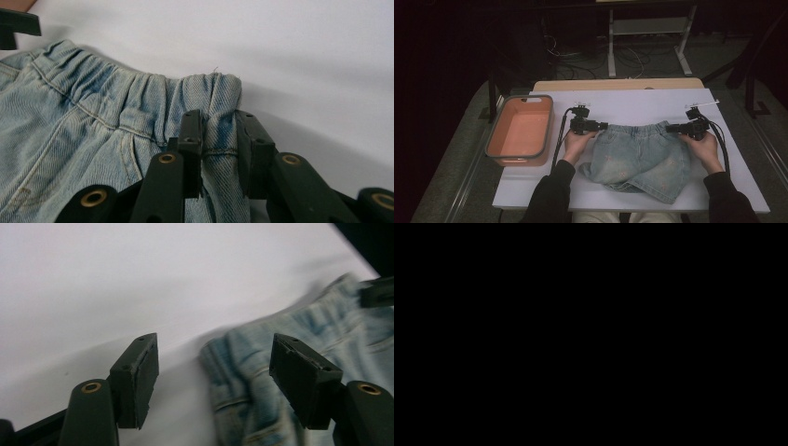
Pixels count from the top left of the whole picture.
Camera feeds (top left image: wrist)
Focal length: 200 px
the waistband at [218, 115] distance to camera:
98 mm.
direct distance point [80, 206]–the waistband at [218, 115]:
66 mm.
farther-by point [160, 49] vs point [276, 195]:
124 mm.
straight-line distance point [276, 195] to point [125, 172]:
80 mm.
